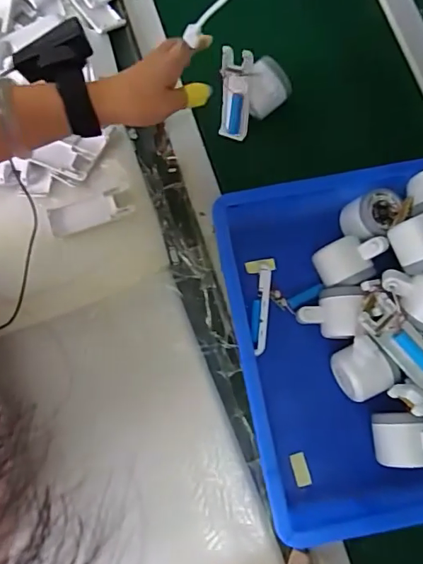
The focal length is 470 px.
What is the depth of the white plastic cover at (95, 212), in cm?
57.6
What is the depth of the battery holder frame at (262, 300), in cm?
53.3
